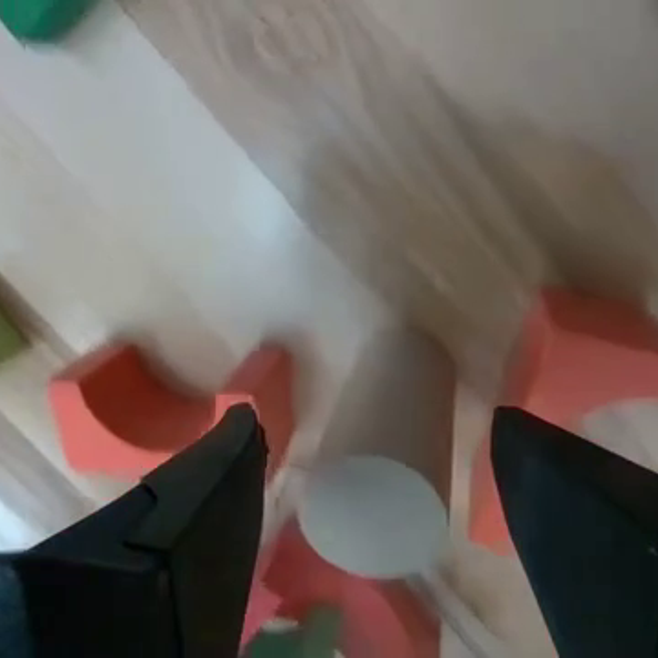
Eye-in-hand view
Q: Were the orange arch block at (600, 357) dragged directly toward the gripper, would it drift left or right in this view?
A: Left
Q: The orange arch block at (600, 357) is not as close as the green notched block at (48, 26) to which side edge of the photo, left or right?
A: Left
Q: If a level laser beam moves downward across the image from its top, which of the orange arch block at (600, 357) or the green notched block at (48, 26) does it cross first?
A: The green notched block
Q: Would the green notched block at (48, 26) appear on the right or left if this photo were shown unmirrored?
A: Left
